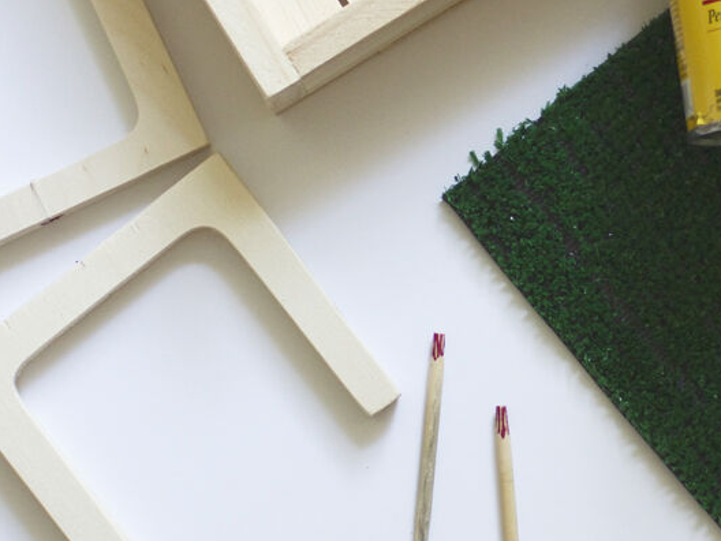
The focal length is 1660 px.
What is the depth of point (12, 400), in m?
0.569
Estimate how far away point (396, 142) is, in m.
0.579
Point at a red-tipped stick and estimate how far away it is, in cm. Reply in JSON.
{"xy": [508, 521], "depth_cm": 57.2}
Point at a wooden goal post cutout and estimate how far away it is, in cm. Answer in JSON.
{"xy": [86, 294], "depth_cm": 56.8}
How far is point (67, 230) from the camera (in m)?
0.577
